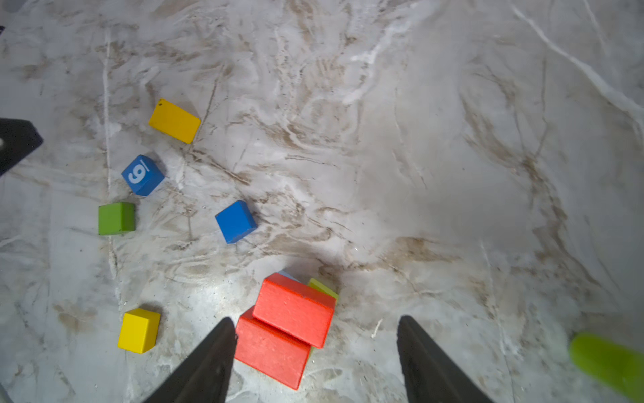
Along the approach direction, how far must the gripper still advance to reach the blue cube at pixel <235, 221> in centimeters?
roughly 12.7 cm

Along the approach direction, how far must the gripper still advance to reach the yellow cube at pixel <137, 339> in centimeters?
roughly 7.8 cm

Along the approach direction, how far must the gripper still advance to reach the green cube at pixel <117, 213> in centimeters?
roughly 14.8 cm

what's the in-plane offset to the yellow cube at pixel <137, 339> from the tool tip's line
Use centimeters.
left 17.2 cm, down 12.4 cm

By how much, and which way, is the blue cube at pixel <235, 221> off to the side of the gripper in centimeters?
left 7.7 cm

Left or right: which way must the jaws travel to line up with the green cube at pixel <117, 213>?
left

